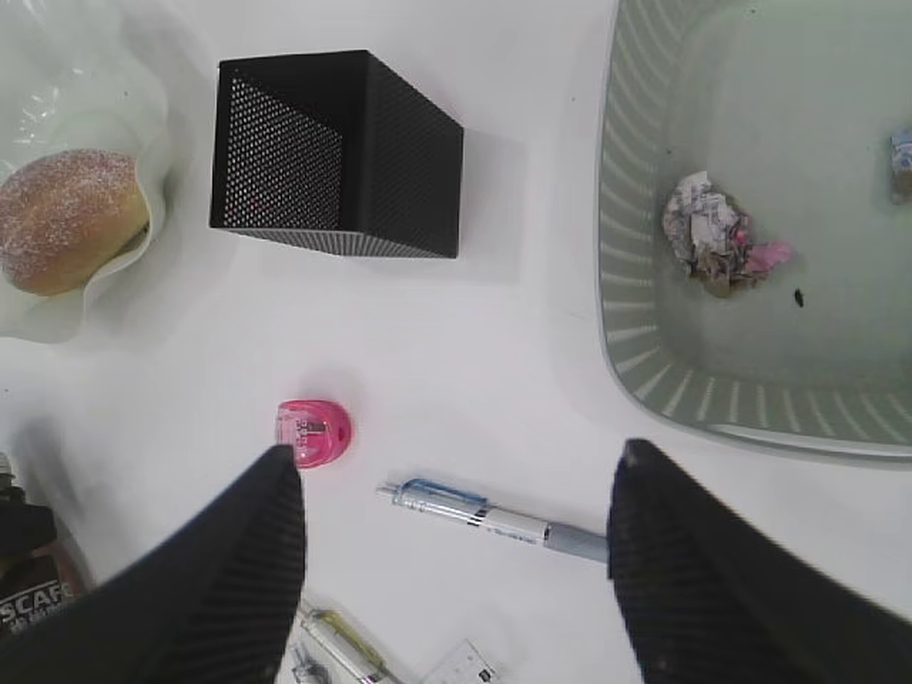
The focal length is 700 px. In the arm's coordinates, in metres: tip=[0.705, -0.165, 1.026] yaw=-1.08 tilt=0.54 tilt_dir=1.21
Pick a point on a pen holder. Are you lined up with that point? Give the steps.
Pen holder: at (339, 163)
Going straight down, the gripper lands at: (624, 354)
Offset right in the image ≈ -0.155 m
Offset up in the image ≈ 0.102 m
Image right, in the arm's axes = (cos(yaw), sin(yaw)) = (cos(-1.08), sin(-1.08)) = (0.471, -0.882)
Image up, in the arm's axes = (-sin(yaw), cos(yaw)) = (0.882, 0.471)
Move = offset right × image right + offset up × image up = -0.155 × (0.471, -0.882) + 0.102 × (0.882, 0.471) = (0.017, 0.185) m
New position = tip + move = (0.705, -0.165) + (0.017, 0.185) = (0.722, 0.020) m
Length of the move = √(0.017² + 0.185²) = 0.186 m
Lined up (within 0.02 m)? 0.186 ≥ 0.02, so no
